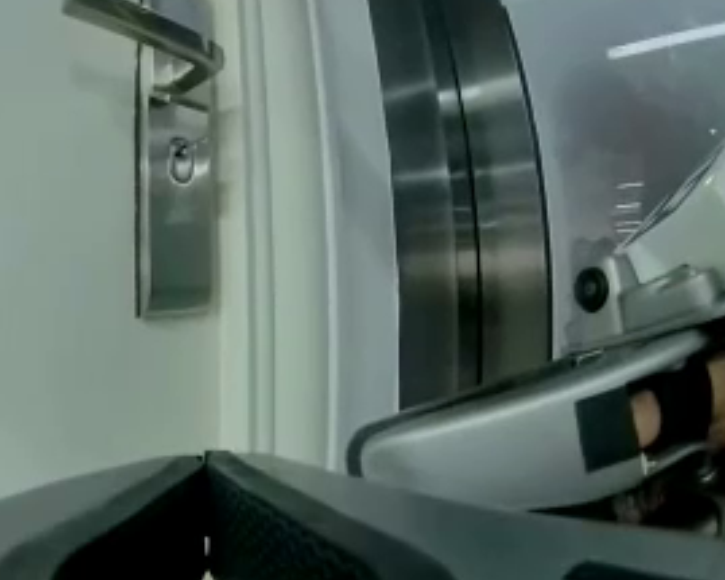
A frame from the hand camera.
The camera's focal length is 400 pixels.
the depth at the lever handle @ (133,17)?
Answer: Maybe 19.5 centimetres.
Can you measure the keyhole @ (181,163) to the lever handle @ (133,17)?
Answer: I'd say 12.5 centimetres.
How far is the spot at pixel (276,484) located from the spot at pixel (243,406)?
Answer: approx 26.3 centimetres
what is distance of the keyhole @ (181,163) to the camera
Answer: Roughly 29.7 centimetres.
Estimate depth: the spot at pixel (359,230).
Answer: Maybe 48.9 centimetres.
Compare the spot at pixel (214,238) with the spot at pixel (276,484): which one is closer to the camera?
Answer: The spot at pixel (276,484) is the nearer one.
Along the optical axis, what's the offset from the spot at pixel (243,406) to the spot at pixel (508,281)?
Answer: By about 30.3 centimetres.
